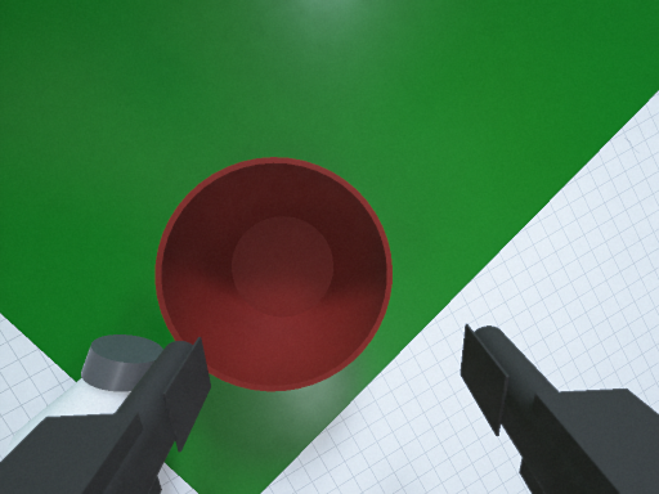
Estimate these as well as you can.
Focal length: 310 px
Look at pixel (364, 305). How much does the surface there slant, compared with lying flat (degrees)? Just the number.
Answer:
71
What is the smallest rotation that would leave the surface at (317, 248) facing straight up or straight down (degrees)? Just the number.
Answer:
0
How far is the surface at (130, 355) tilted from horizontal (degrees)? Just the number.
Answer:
90
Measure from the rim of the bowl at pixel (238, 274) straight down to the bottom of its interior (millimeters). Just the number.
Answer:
45
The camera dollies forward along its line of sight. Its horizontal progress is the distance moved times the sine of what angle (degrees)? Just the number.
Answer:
6
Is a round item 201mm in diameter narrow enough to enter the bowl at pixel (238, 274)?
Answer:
no
